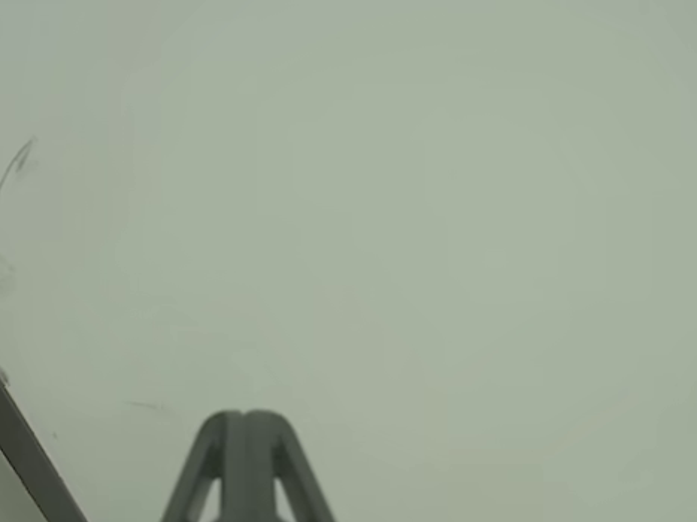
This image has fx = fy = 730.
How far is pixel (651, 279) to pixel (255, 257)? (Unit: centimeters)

The vector from pixel (651, 279) to pixel (255, 257) has a length of 29.2 centimeters.

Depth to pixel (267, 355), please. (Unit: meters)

The range from the camera to pixel (267, 355) is 0.628 meters.

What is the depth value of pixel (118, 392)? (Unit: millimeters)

The distance from the camera to pixel (118, 392) is 663 millimeters.

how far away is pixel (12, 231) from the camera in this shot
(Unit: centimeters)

The distance between the lens and pixel (12, 231) is 58.6 centimeters.

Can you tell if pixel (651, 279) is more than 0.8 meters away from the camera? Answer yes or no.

No

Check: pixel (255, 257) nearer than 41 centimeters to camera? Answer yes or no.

No

